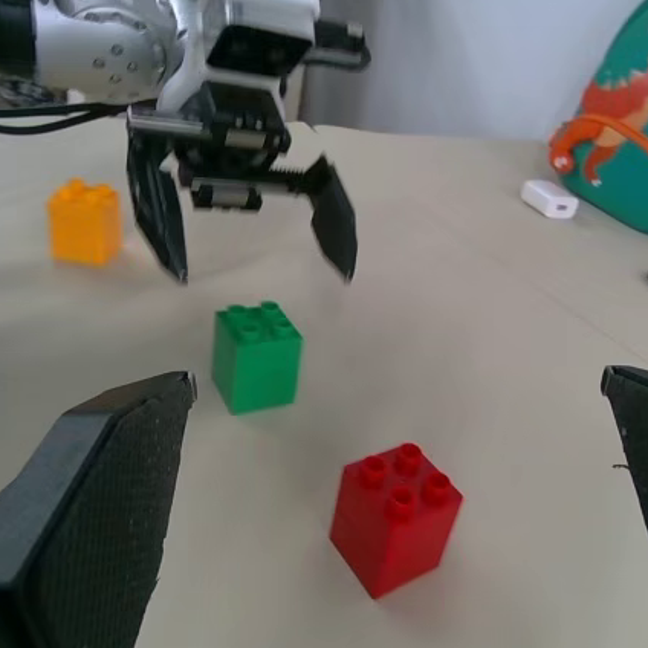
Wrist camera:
Prompt: Is the measured width of the green cube at (255, 341) below 0.06 m?
(A) No
(B) Yes
Response: B

Prompt: Going from the red cube at (399, 503) to the green cube at (255, 341), what are the camera-frame left/right, up/down and forward/back distances?
(A) 0.061 m to the left, 0.055 m down, 0.061 m forward
(B) 0.061 m to the right, 0.055 m down, 0.061 m forward
(C) 0.061 m to the left, 0.055 m up, 0.061 m forward
(D) 0.061 m to the right, 0.055 m up, 0.061 m forward
Response: C

